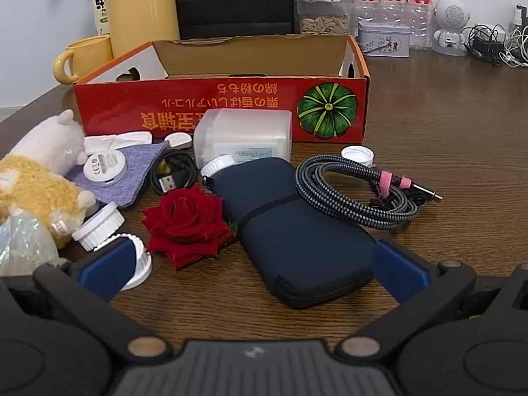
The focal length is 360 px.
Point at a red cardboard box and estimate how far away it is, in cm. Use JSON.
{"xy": [161, 87], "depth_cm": 35.9}
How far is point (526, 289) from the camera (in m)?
0.069
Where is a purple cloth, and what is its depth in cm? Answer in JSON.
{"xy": [139, 157], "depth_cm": 32.2}
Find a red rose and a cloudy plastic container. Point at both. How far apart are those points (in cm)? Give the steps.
Red rose: at (187, 228), depth ≈ 22.3 cm
Cloudy plastic container: at (245, 133), depth ≈ 30.8 cm
Difference across the image ≈ 7.3 cm
Depth difference = 30.8 − 22.3 = 8.5 cm
Straight-line distance = √(difference across the image² + depth difference²) = √(7.3² + 8.5²) = 11.2 cm
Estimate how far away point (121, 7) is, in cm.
59.9
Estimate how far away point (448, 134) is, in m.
0.369
